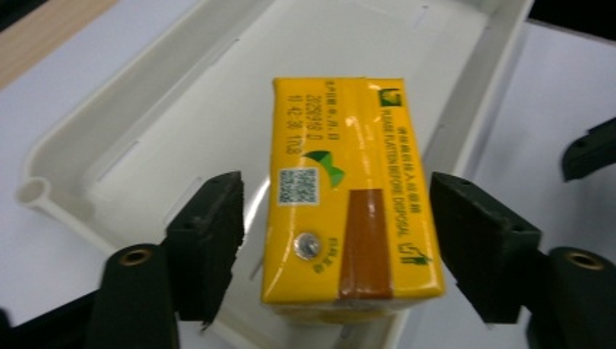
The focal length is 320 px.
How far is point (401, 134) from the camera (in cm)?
8.5
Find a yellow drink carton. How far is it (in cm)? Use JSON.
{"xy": [353, 197], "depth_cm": 7.6}
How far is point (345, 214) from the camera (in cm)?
7.4
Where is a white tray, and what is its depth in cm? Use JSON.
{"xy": [109, 153], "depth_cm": 20.8}
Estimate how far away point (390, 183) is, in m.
0.078
